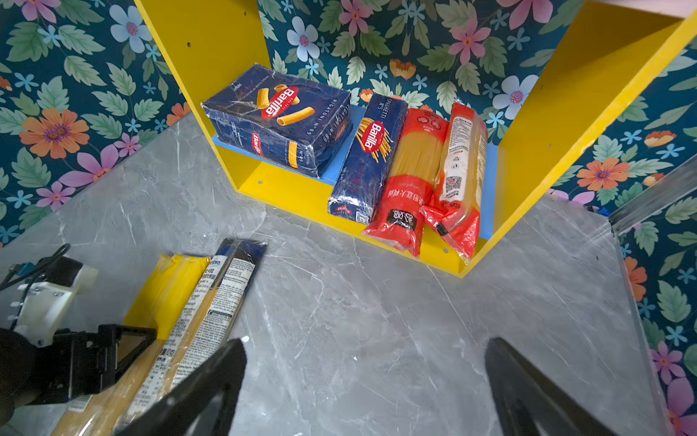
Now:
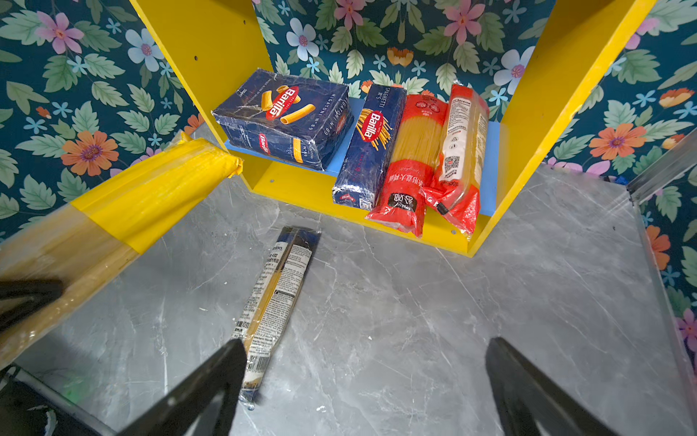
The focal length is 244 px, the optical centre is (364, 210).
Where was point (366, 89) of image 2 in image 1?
[366, 98]
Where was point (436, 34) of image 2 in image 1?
[440, 51]
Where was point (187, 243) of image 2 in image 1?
[160, 243]
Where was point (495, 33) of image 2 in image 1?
[498, 58]
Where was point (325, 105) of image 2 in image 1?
[325, 110]
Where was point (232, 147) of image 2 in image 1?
[220, 143]
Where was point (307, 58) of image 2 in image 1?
[307, 59]
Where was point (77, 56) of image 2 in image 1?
[51, 25]
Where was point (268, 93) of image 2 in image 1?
[265, 90]
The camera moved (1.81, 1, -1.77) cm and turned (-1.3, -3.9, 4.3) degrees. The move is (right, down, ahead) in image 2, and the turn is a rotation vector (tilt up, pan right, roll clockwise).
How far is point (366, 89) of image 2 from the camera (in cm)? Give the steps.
Match in image 1: (366, 98)
Lens distortion: small, but non-square pixels can throw off triangulation
Estimated depth: about 65.0 cm
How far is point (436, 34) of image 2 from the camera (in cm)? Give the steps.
Match in image 1: (440, 51)
Lens distortion: small, but non-square pixels can throw off triangulation
Estimated depth: about 50.4 cm
